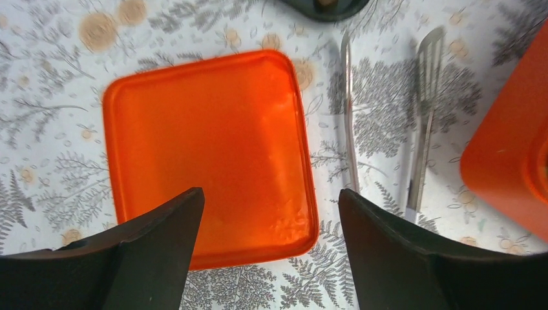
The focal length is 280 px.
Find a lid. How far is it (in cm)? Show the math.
Location: (206, 129)
Edge pixels: (195, 62), (224, 266)
Size in pixels = √((224 - 195)² + (266 - 62)²) = 206 px
True size ≈ 19.2 cm
Depth = focal length · true size / size in pixels = 280 · 19.2 / 206 = 26.1 cm
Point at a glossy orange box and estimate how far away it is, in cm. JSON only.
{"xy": [505, 156], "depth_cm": 17.1}
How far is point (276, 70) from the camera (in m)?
0.254
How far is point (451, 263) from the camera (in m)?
0.056
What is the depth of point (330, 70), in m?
0.252
